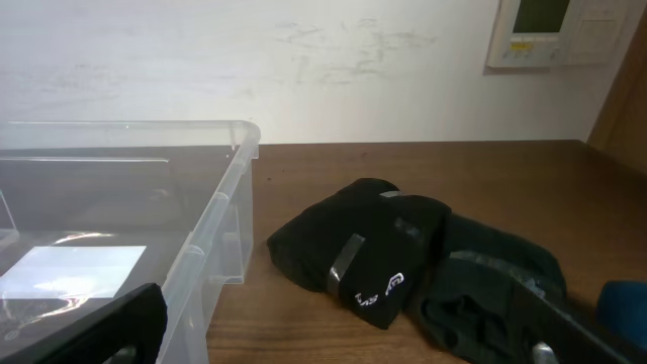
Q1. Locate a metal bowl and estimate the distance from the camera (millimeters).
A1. not visible

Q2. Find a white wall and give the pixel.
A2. (304, 71)

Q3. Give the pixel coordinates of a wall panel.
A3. (551, 31)

